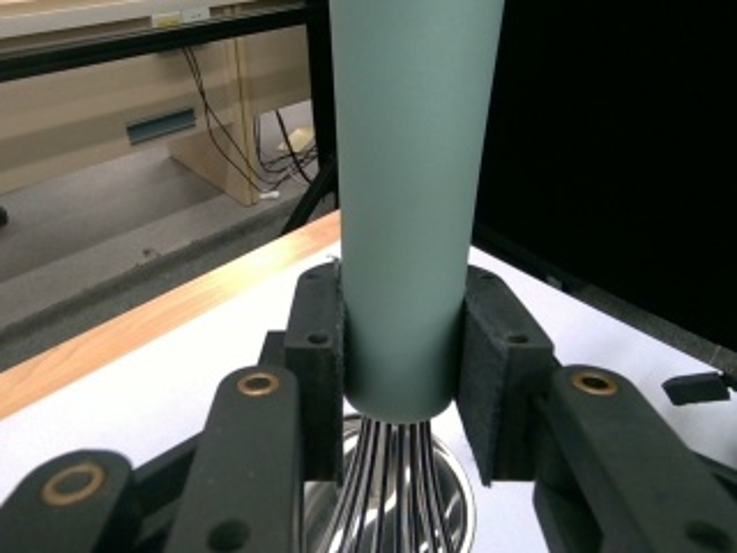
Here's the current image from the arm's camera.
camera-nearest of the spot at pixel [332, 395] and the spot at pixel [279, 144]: the spot at pixel [332, 395]
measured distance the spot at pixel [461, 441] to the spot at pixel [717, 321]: 84.7 centimetres
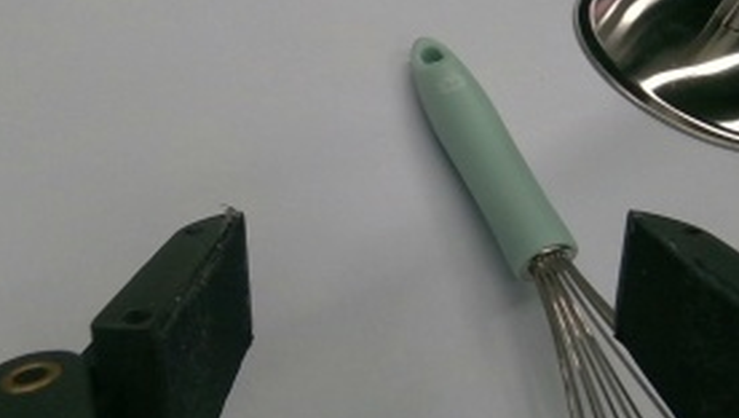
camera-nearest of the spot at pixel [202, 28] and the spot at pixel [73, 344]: the spot at pixel [73, 344]
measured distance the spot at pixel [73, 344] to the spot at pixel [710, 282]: 16.9 centimetres
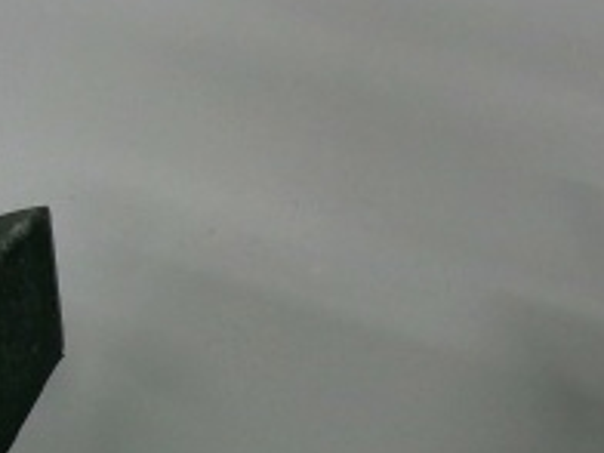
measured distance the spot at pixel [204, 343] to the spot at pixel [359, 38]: 6.9 centimetres
